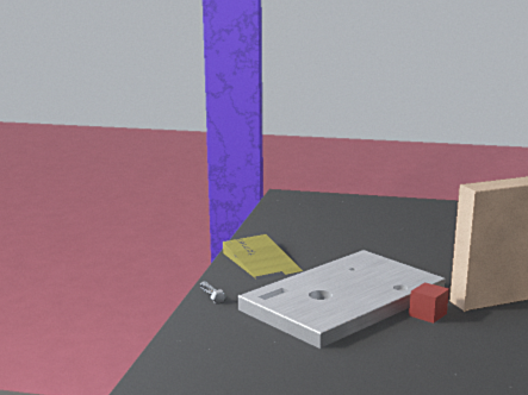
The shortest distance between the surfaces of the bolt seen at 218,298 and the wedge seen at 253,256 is 0.06 metres.
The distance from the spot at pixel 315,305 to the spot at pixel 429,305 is 0.10 metres.
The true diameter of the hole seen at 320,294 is 0.02 metres.
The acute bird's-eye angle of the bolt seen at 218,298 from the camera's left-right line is 61 deg.
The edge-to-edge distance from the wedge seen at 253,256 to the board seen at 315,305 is 0.03 metres.
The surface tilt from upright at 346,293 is 90 deg.
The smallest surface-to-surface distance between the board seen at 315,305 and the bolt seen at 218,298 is 0.02 metres.
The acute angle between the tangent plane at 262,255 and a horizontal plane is 9 deg.
